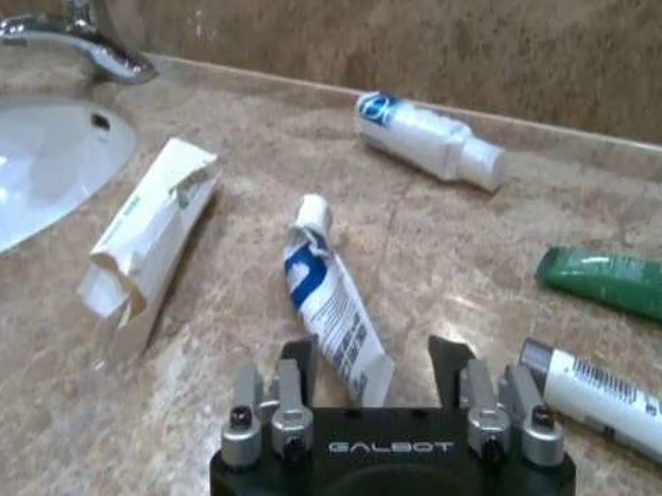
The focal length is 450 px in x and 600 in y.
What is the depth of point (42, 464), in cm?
22.5
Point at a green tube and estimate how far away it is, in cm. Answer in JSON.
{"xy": [639, 288], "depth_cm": 24.3}
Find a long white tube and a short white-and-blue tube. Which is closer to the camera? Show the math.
Long white tube: at (661, 426), depth ≈ 19.2 cm
Short white-and-blue tube: at (430, 140), depth ≈ 34.5 cm
Comparison: 19.2 < 34.5
Closer: long white tube
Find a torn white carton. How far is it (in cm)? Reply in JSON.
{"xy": [147, 241], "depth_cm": 27.3}
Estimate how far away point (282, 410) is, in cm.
13.3
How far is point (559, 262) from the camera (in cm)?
26.9
